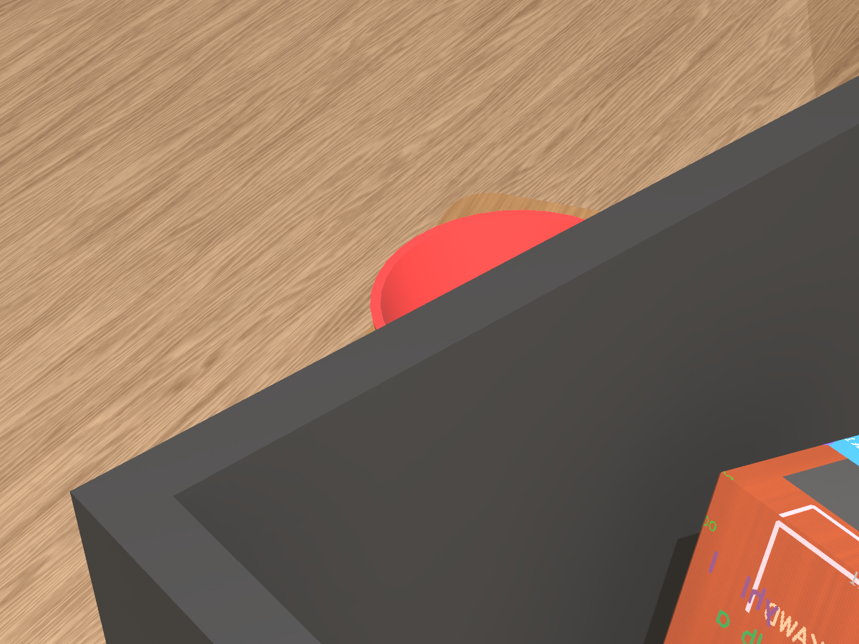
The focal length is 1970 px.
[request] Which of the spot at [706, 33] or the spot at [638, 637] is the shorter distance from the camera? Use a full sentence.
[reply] Comparing the spot at [706, 33] and the spot at [638, 637], the smaller distance from the camera belongs to the spot at [638, 637].
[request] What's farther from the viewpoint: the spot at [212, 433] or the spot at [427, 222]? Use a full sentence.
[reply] Comparing the spot at [427, 222] and the spot at [212, 433], the more distant object is the spot at [427, 222].
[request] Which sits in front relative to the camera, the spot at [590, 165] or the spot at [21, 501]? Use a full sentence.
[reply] In the comparison between the spot at [590, 165] and the spot at [21, 501], the closer to the camera is the spot at [21, 501].
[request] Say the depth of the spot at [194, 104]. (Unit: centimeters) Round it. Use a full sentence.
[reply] The distance from the camera to the spot at [194, 104] is 235 cm.
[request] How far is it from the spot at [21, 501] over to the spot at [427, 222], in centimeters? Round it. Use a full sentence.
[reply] From the spot at [21, 501] to the spot at [427, 222] it is 56 cm.
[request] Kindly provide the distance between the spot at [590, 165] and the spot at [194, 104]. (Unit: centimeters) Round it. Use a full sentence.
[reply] The segment joining the spot at [590, 165] and the spot at [194, 104] has a length of 49 cm.
